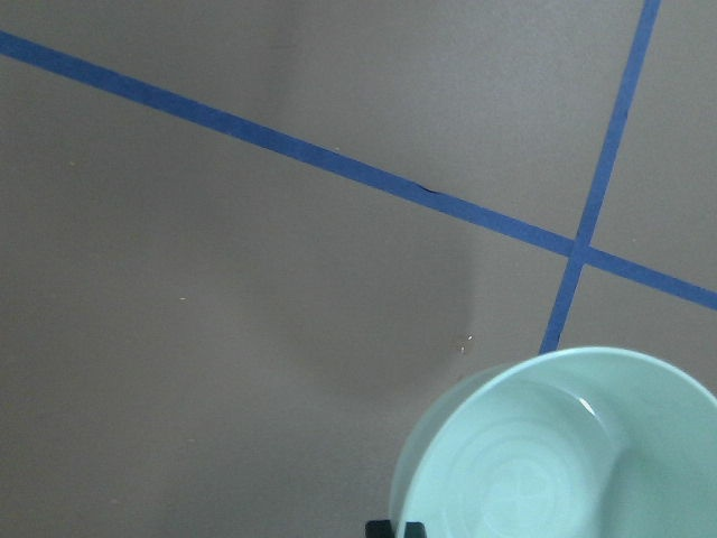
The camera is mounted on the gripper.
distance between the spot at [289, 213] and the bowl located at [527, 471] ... 16.2 centimeters
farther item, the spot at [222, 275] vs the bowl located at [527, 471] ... The spot at [222, 275]
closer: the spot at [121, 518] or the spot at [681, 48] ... The spot at [121, 518]
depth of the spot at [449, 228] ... 27.8 centimeters
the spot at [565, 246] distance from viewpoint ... 29.0 centimeters
